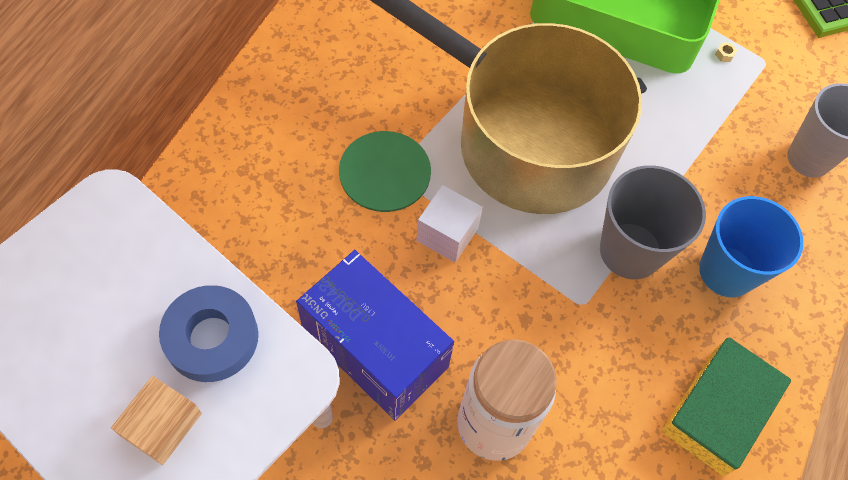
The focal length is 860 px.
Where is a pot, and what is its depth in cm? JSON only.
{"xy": [538, 110], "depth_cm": 92.8}
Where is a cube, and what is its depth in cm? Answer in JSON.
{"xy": [448, 223], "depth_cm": 81.5}
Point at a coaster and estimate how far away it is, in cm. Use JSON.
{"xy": [384, 171], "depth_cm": 88.5}
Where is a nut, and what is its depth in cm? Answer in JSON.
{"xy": [728, 49], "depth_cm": 97.6}
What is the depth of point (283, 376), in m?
0.644
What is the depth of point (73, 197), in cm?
70.3
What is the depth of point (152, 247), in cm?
68.7
